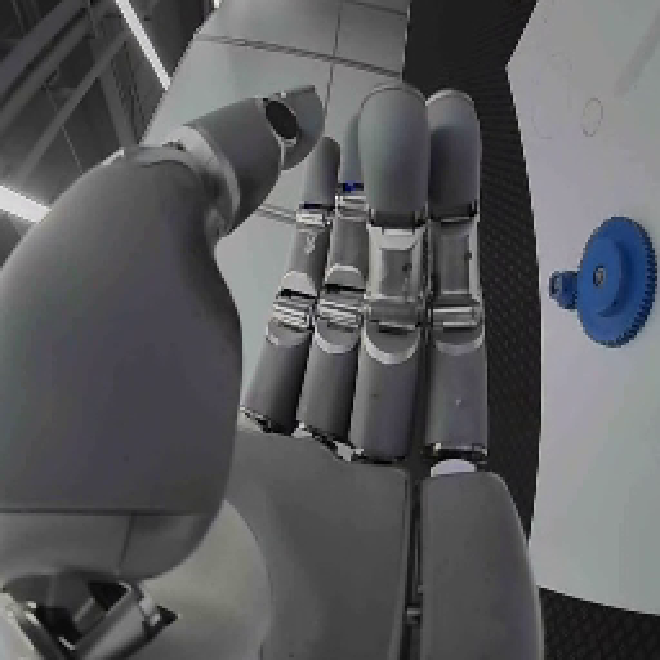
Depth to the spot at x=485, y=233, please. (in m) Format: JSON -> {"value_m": 0.35}
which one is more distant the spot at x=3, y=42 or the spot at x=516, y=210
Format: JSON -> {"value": "spot at x=3, y=42"}
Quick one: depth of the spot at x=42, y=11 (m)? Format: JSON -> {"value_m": 1.32}
